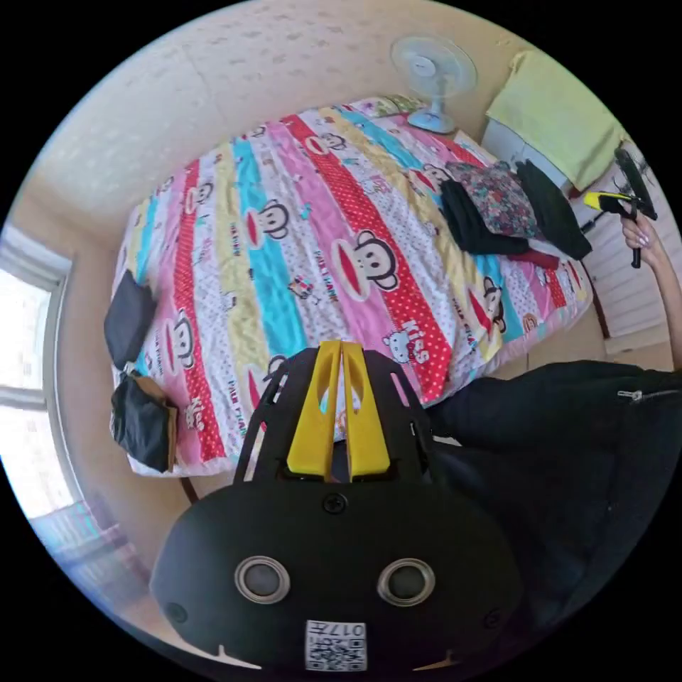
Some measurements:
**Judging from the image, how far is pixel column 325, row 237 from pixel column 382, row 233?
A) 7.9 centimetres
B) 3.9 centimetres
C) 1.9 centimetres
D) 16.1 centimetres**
D)

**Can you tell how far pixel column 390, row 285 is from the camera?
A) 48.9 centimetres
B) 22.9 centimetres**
A)

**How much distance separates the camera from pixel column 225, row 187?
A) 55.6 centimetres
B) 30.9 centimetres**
A)

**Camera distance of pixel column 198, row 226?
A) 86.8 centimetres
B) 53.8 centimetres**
B)

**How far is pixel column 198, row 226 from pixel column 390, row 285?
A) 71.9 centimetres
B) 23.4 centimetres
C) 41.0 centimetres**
A)

